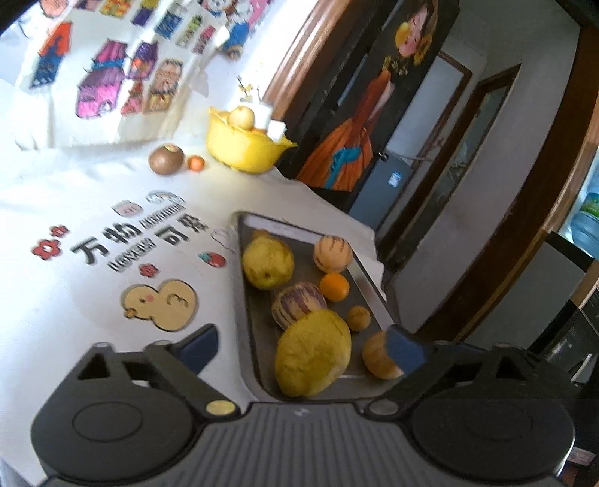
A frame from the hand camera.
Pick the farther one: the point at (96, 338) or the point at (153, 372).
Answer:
the point at (96, 338)
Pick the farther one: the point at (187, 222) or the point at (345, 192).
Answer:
the point at (345, 192)
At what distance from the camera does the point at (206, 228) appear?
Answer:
33.5 centimeters
